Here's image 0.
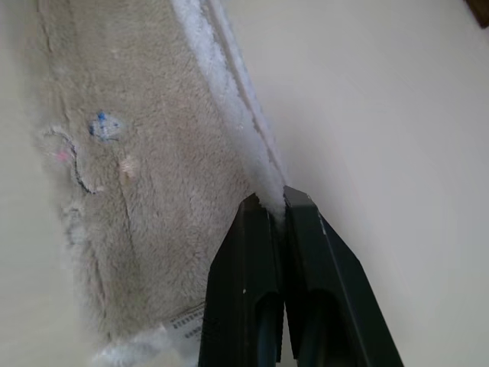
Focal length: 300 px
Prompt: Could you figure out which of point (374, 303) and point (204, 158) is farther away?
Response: point (204, 158)

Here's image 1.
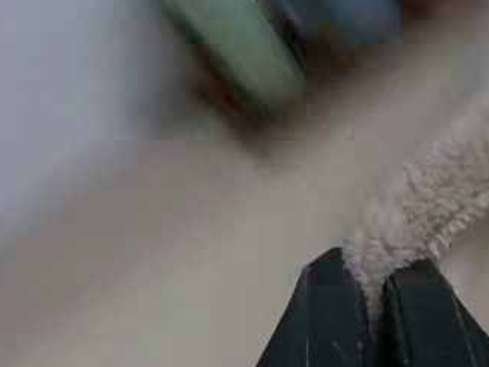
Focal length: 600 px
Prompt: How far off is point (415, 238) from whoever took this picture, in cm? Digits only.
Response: 8.7

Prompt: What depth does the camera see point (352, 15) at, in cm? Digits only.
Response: 41.7

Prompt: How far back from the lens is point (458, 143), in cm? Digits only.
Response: 9.2

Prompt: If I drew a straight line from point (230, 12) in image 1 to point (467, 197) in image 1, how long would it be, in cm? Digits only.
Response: 30.5

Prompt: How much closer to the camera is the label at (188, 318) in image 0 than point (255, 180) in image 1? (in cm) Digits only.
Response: 30.5

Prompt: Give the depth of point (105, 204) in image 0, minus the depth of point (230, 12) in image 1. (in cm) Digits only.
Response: -26.8

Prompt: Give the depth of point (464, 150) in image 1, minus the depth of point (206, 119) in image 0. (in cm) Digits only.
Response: -2.4

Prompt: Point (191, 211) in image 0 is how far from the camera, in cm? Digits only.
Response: 10.8

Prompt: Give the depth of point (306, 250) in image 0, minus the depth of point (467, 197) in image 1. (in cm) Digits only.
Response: -2.5

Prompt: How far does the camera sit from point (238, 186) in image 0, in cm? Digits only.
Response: 10.9

